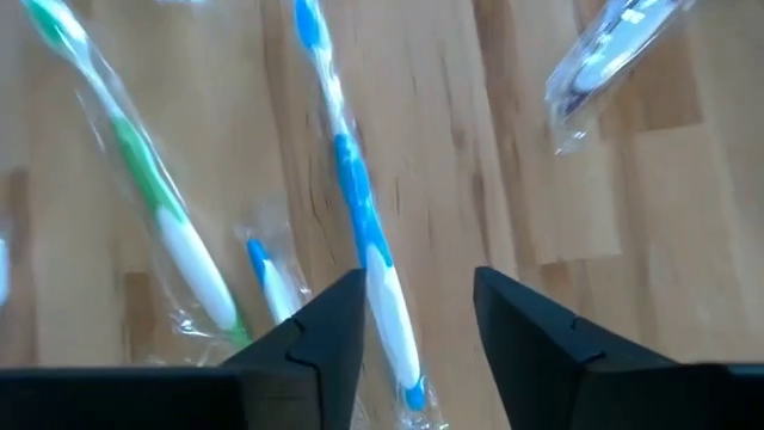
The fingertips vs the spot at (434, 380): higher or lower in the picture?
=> Higher.
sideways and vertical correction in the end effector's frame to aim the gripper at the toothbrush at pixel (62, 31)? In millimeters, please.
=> Left by 163 millimeters; up by 73 millimeters.
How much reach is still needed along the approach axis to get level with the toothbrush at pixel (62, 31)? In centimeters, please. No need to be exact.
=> About 10 centimeters.
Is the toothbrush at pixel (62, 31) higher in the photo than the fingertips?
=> Yes.
